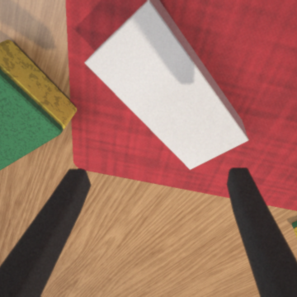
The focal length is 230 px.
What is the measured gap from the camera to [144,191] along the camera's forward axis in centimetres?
24.7

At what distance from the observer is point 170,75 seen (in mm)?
135

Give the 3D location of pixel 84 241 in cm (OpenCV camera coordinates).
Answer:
(-8.5, 12.5, 32.7)

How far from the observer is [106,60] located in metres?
0.135

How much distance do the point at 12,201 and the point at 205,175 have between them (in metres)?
0.221

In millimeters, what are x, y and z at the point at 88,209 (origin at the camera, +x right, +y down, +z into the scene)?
(-68, 70, 277)

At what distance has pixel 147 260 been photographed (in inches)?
13.59

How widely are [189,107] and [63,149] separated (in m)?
0.130

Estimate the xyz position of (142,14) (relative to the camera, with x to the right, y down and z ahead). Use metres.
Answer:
(-0.003, -0.066, 0.117)

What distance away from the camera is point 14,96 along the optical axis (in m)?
0.150

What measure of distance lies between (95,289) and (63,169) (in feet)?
1.005

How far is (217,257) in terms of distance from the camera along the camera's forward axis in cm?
32.1

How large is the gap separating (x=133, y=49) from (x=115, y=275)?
0.374 m

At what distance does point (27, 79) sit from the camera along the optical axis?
0.518 ft

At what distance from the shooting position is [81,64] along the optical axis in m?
0.166

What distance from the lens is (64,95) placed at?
0.181 metres
